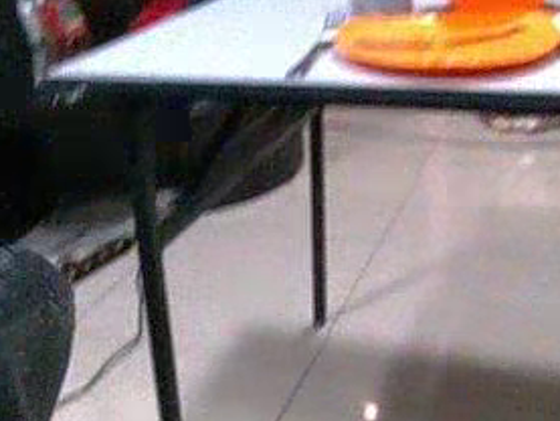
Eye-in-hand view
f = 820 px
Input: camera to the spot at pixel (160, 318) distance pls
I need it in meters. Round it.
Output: The spot at pixel (160, 318) appears at a camera distance of 0.96 meters.
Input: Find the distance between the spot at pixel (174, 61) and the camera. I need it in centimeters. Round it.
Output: The depth of the spot at pixel (174, 61) is 85 centimeters.
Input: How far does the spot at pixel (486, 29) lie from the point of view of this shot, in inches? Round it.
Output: The spot at pixel (486, 29) appears at a camera distance of 31 inches.
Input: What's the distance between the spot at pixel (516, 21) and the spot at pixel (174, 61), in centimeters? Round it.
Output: Straight-line distance, the spot at pixel (516, 21) to the spot at pixel (174, 61): 34 centimeters.
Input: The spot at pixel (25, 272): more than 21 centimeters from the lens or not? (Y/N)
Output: N
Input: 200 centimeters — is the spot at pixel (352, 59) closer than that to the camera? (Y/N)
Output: Y
